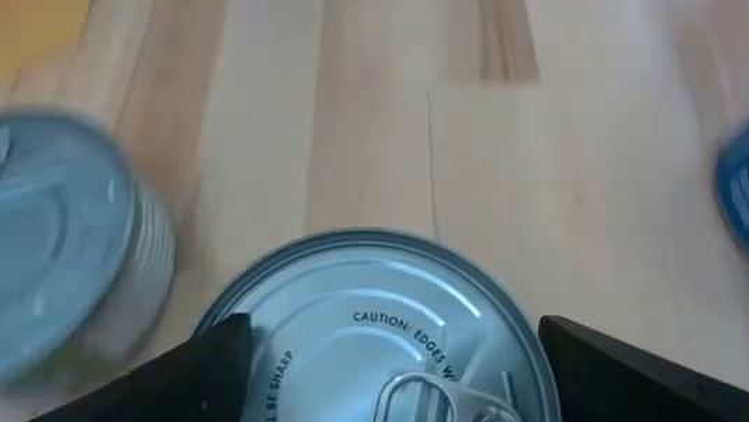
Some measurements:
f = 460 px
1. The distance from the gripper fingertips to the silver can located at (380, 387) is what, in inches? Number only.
0.6
